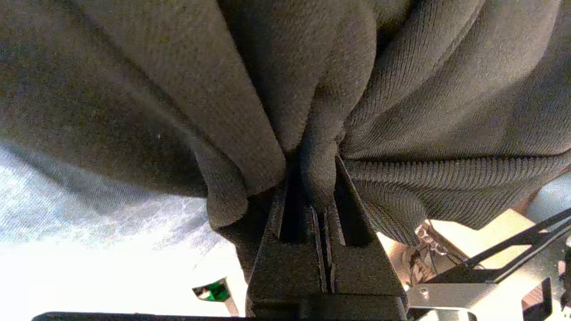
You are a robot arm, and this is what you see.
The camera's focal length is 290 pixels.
Input: depth from camera for the point at <473, 294>
Measure in mm. No need to be exact. Spell it out.
Output: Two hundred seventy-seven millimetres
Input: Is the point at <493, 288> out past 100 millimetres from the camera? Write 1 for yes and 0 for no.
Output: 1
Input: Work out how far the point at <539, 248> is from the camera's viewpoint. Measure in mm. No need to be exact. Spell it out.
Output: Two hundred ninety-eight millimetres
Input: Compute the depth of the point at <527, 260> in camera coordinates. Measure in mm. No need to be exact. Spell it out.
Output: Two hundred ninety-three millimetres
Input: Which is farther out, the point at <565, 227> or the point at <466, 307>?
Output: The point at <565, 227>
Input: For this image, determine the depth of the point at <423, 303>. Measure in mm. No need to be exact. Spell it out.
Output: Two hundred eighty-one millimetres
